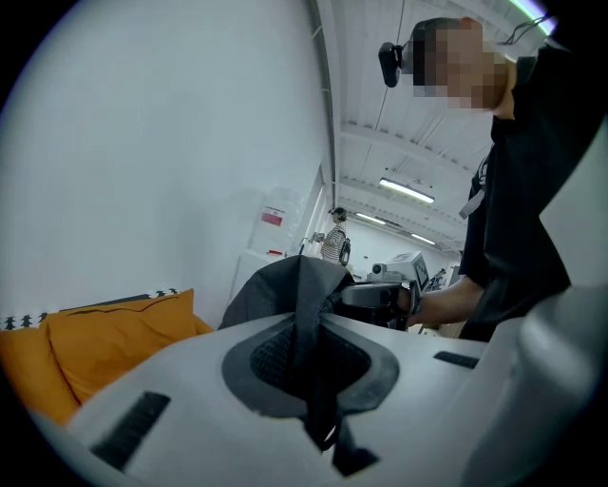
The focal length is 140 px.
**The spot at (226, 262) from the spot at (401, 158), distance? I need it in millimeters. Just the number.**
2967

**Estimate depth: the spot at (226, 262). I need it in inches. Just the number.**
33.5

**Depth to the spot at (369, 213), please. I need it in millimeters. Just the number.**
4708

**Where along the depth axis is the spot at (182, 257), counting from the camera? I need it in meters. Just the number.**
0.536

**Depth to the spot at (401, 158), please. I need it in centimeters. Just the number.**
202.2

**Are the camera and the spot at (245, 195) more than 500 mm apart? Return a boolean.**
True

